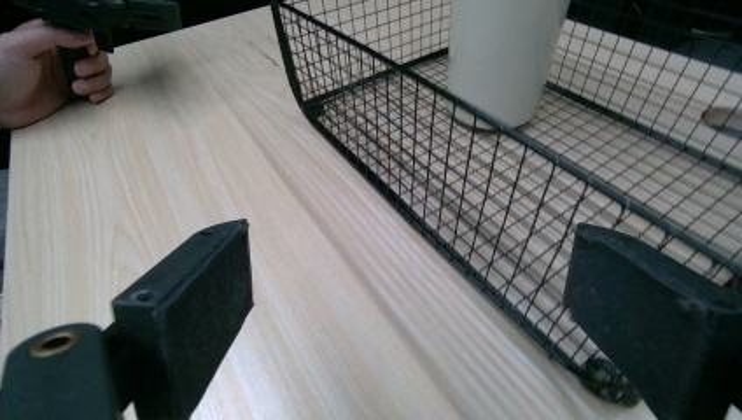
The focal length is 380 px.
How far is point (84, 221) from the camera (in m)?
0.279
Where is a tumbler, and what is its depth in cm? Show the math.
Position in the image: (503, 53)
Opposite edges: (448, 59), (551, 64)
Apparent size = √((551 − 448)² + (64 − 59)²) = 103 px
Real size ≈ 7.5 cm
Depth = focal length × real size / apparent size = 380 × 7.5 / 103 = 27.7 cm
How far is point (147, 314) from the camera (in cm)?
5.9
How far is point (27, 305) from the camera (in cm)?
23.1
